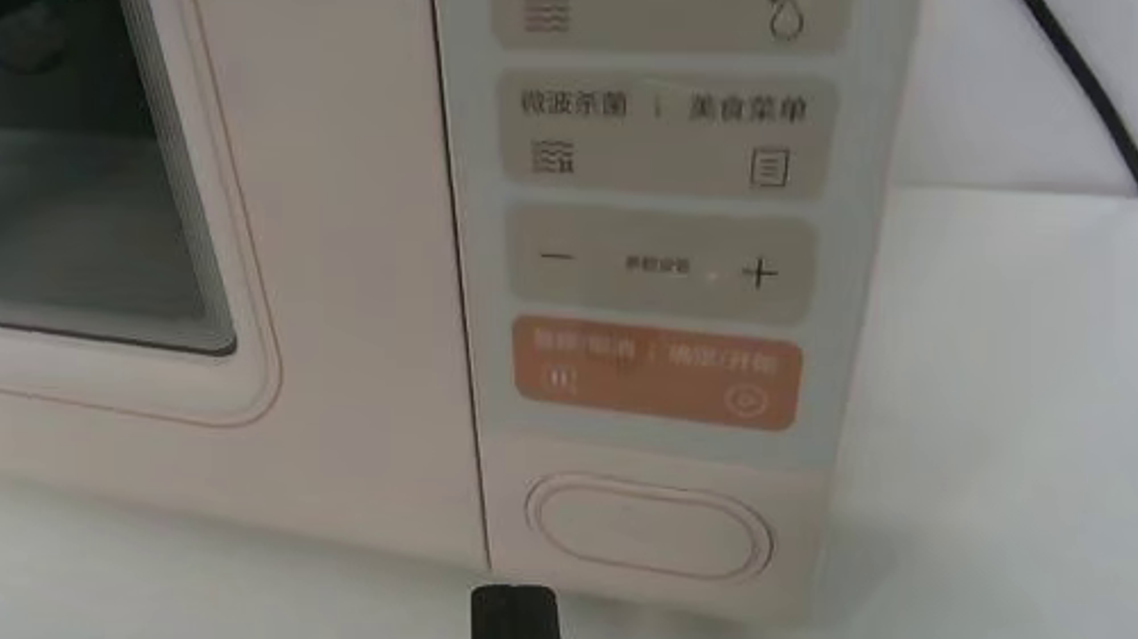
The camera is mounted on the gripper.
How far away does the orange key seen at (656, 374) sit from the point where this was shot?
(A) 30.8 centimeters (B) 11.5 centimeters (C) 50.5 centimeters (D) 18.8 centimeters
D
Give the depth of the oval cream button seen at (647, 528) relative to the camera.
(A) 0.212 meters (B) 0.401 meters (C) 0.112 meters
A
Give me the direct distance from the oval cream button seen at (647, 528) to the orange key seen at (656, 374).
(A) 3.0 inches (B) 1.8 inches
B
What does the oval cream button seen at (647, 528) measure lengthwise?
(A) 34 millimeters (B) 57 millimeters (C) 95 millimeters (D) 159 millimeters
B
